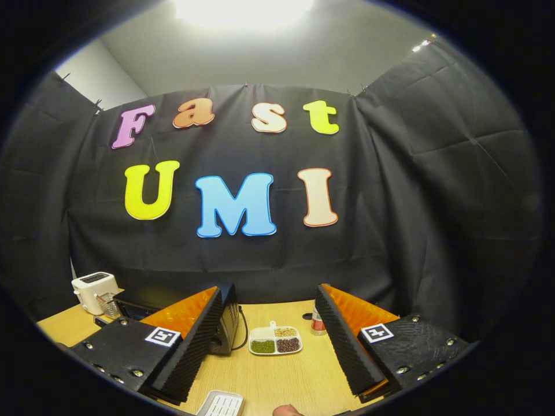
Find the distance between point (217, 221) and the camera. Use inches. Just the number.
32.5
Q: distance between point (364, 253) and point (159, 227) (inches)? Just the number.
40.6
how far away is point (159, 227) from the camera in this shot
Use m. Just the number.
0.755
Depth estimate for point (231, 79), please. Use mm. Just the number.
1824
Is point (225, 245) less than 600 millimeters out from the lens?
no
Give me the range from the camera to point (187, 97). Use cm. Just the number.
85.8
